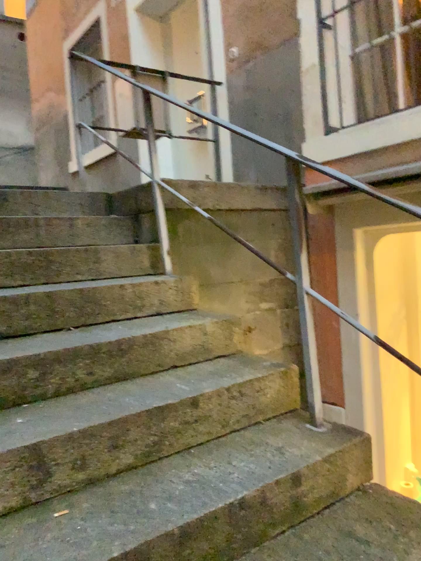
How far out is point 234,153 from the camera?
3.50 m

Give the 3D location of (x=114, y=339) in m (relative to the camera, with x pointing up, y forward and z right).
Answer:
(-0.24, 1.68, -0.35)

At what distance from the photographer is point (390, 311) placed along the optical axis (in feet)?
9.71

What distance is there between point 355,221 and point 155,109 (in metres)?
2.07

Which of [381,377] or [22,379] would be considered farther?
[381,377]

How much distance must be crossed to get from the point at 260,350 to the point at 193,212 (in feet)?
3.15

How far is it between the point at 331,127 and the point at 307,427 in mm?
2096

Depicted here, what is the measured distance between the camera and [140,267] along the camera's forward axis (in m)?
2.42

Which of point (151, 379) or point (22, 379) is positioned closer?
point (22, 379)

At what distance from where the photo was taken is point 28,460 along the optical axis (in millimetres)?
1183

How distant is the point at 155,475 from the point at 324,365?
1.90m

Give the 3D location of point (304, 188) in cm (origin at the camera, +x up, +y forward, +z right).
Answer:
(52, 281, 58)

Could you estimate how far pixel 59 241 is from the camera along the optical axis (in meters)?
2.32

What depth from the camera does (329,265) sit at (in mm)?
2932

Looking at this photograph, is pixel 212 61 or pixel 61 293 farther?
pixel 212 61

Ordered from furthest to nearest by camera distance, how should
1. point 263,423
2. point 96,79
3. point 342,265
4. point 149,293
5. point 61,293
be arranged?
point 96,79, point 342,265, point 149,293, point 61,293, point 263,423

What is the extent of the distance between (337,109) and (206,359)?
82.3 inches

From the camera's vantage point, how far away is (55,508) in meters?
1.15

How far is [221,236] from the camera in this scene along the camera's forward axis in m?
2.70

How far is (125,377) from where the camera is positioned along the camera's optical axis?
168 cm

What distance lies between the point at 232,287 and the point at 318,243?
0.64 meters

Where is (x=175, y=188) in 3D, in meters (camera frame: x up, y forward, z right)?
(0.48, 2.61, -0.19)

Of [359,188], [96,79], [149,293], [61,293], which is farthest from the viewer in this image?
[96,79]
